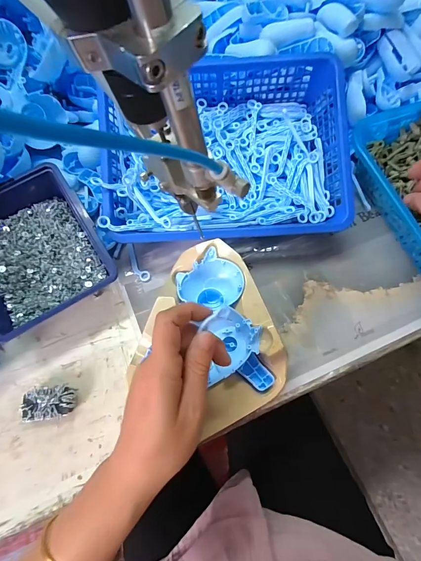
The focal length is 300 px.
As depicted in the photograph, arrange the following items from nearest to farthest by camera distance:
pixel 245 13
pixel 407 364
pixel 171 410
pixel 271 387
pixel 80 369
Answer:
pixel 171 410
pixel 271 387
pixel 80 369
pixel 245 13
pixel 407 364

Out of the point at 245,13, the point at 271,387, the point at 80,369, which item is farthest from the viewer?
the point at 245,13

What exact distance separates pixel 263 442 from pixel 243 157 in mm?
404

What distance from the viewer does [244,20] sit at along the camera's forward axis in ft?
1.261

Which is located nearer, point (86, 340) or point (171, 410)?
point (171, 410)

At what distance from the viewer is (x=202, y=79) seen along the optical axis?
14.89 inches

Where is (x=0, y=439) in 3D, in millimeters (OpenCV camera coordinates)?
(-223, 170, 321)

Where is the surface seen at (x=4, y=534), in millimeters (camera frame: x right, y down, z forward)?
(-201, 247, 294)

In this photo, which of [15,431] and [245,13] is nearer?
[15,431]

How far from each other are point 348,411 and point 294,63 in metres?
0.979

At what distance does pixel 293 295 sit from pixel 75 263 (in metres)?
0.268

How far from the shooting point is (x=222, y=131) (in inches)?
15.14

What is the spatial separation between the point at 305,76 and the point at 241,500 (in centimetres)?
52.4

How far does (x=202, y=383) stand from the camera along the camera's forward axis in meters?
0.221

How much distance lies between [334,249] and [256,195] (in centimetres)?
12.2

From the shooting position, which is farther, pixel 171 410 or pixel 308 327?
pixel 308 327

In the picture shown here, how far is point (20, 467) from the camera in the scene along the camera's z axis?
1.030ft

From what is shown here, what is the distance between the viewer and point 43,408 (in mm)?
317

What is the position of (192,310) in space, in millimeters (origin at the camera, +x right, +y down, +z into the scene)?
(-14, 23, 233)

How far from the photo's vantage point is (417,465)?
91.5 cm

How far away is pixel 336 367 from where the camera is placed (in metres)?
0.344

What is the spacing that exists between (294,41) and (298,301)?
0.328 meters

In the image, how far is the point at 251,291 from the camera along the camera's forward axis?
326mm
